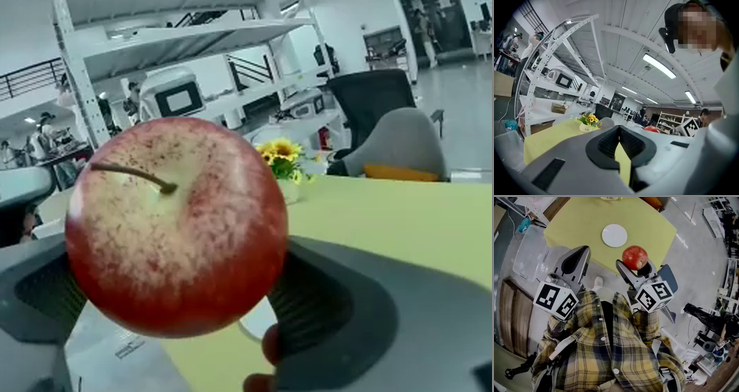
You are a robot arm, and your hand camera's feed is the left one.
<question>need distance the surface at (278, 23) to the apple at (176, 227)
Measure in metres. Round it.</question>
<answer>1.64</answer>
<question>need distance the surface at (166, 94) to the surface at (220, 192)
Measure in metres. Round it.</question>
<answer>1.01</answer>
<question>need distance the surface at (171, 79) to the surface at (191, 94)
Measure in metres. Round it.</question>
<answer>0.13</answer>
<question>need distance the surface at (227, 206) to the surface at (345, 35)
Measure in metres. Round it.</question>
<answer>5.73</answer>
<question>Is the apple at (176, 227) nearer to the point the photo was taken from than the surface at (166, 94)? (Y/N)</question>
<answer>Y</answer>
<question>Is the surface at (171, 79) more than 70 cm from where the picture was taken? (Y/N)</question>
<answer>Y</answer>
